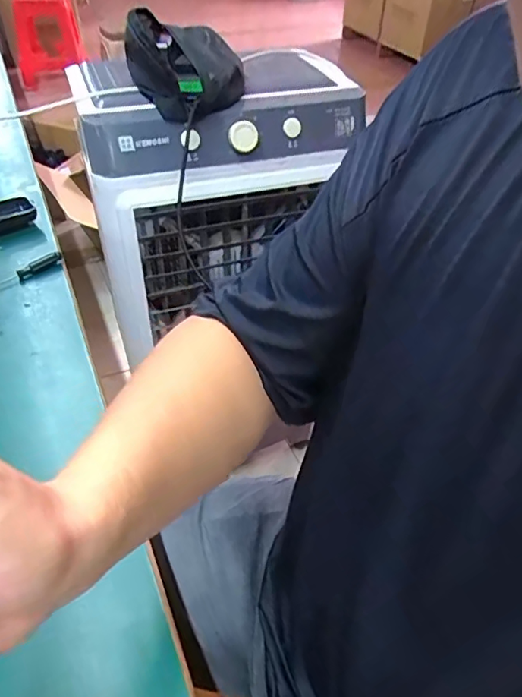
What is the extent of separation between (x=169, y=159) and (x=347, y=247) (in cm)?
47.6

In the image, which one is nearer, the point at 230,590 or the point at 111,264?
the point at 230,590

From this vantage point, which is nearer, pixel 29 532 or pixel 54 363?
pixel 29 532

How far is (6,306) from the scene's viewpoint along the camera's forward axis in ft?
2.00

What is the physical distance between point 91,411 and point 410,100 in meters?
0.39

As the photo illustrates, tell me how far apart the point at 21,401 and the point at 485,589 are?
0.44 meters

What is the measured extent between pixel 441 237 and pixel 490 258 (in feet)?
0.09

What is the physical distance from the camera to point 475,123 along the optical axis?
0.797ft

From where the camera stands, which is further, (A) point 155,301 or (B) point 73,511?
(A) point 155,301

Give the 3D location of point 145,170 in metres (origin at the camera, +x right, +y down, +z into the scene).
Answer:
(-0.155, -0.238, 0.698)

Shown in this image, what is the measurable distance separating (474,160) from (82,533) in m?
0.23

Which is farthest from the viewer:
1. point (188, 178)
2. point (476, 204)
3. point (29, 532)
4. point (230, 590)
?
point (188, 178)

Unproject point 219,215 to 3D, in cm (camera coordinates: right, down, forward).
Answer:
(-6.1, -19.6, 77.0)

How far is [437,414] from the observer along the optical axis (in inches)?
9.39

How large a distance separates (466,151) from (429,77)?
0.05m

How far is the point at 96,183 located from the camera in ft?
2.28

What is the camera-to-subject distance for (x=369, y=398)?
28.4 centimetres

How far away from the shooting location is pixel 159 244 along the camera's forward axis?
0.78 metres

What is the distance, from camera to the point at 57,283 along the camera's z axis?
2.101 feet

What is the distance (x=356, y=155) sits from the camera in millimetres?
309

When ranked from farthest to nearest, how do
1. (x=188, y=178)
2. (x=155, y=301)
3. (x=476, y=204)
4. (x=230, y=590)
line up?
(x=155, y=301) → (x=188, y=178) → (x=230, y=590) → (x=476, y=204)

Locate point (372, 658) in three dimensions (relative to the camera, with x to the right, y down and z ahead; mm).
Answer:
(67, 186, 316)

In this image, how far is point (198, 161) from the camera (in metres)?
0.71
